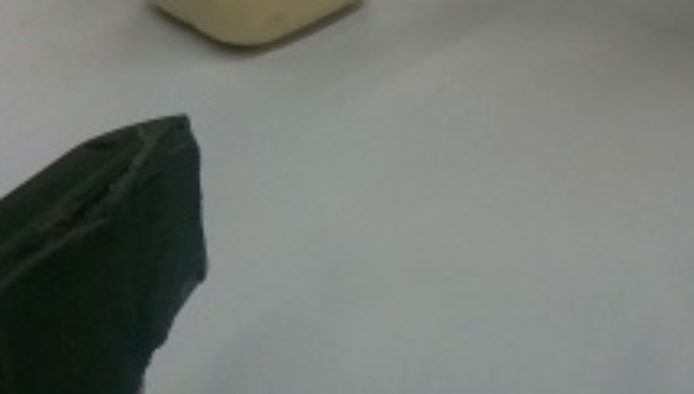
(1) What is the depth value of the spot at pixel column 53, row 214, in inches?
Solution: about 2.9 in
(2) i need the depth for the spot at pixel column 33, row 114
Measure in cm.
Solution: about 26.9 cm
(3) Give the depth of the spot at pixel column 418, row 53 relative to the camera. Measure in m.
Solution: about 0.290 m
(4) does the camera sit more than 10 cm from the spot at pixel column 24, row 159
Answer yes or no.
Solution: yes
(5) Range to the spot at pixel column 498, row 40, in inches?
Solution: about 11.6 in
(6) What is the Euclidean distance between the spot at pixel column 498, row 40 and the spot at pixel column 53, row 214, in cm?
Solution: about 25.0 cm
